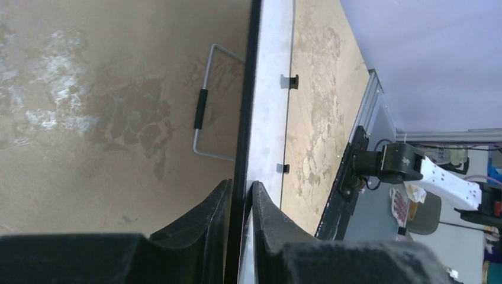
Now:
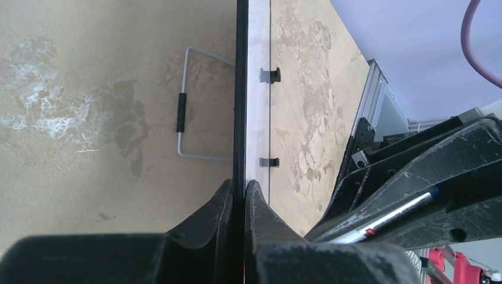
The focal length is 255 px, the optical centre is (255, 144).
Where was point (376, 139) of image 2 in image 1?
[369, 147]
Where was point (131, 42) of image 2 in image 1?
[162, 39]
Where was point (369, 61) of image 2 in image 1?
[370, 71]
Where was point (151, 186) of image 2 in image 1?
[172, 188]
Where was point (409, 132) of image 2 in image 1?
[396, 142]
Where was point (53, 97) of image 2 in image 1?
[83, 94]
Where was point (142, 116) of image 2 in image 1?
[167, 117]
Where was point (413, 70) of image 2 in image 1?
[409, 84]
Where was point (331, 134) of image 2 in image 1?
[332, 140]
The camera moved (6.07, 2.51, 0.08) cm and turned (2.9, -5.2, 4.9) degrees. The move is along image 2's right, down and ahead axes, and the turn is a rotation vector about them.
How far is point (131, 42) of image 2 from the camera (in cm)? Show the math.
Match in image 1: (162, 39)
Lens distortion: small
Corrected for the turn = (162, 39) rotated by (-2.9, 5.2, -4.9) degrees = (181, 64)
Parallax in x = 181 - 131 = 50 px
Pixels from centre = 181 - 255 = -74 px
Depth = (focal length * move right - pixels from centre * move ahead) / parallax = (255 * 6.07 - (-74) * 0.08) / 50 = (1547.85 - (-5.92)) / 50 = 1553.77 / 50 = 31.1 cm
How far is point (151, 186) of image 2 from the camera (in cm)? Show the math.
Match in image 1: (172, 188)
Lens distortion: small
Corrected for the turn = (172, 188) rotated by (-2.9, 5.2, -4.9) degrees = (201, 206)
Parallax in x = 201 - 151 = 50 px
Pixels from centre = 201 - 255 = -54 px
Depth = (focal length * move right - pixels from centre * move ahead) / parallax = (255 * 6.07 - (-54) * 0.08) / 50 = (1547.85 - (-4.32)) / 50 = 1552.17 / 50 = 31.0 cm
